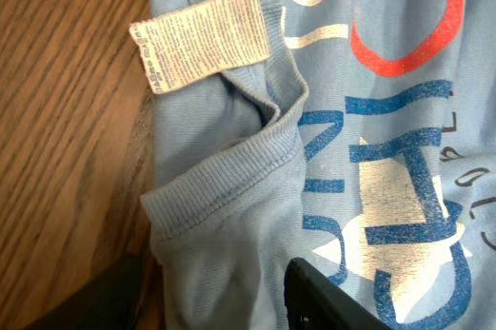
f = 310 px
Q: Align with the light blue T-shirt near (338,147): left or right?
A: right
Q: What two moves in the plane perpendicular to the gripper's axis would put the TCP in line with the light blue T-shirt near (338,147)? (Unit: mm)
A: right 51mm / up 22mm
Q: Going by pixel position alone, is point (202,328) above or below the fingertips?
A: below
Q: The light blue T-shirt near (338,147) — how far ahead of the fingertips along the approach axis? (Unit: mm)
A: around 44mm
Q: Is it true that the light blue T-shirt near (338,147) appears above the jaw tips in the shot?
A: yes
